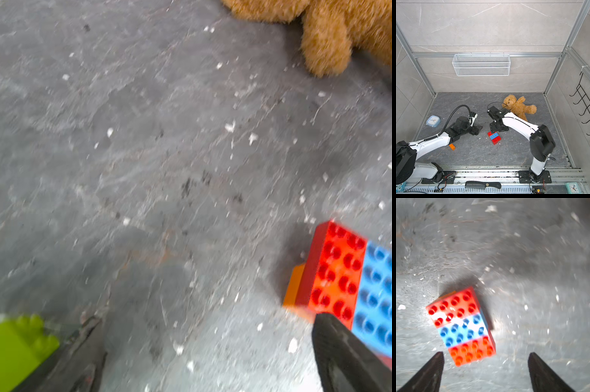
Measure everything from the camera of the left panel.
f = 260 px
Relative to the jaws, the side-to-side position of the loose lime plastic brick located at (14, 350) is 0.105m left.
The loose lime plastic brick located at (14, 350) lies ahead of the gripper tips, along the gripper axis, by 0.022m.
